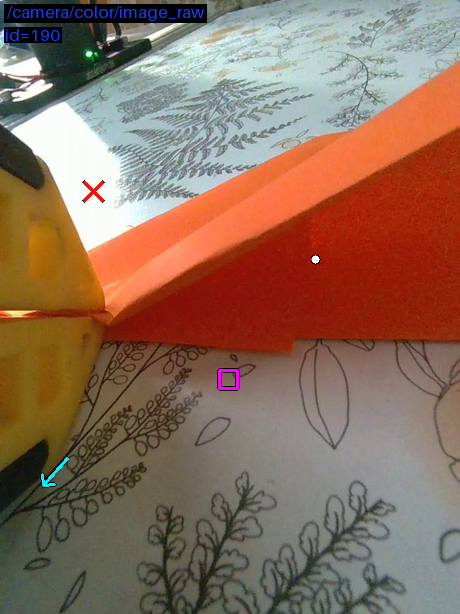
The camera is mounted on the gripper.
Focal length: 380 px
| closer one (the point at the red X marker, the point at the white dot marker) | the point at the white dot marker |
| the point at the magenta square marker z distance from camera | 72 millimeters |
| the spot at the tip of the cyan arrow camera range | 65 millimeters |
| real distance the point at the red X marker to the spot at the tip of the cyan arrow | 124 millimeters |
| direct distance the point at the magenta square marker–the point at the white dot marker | 30 millimeters |
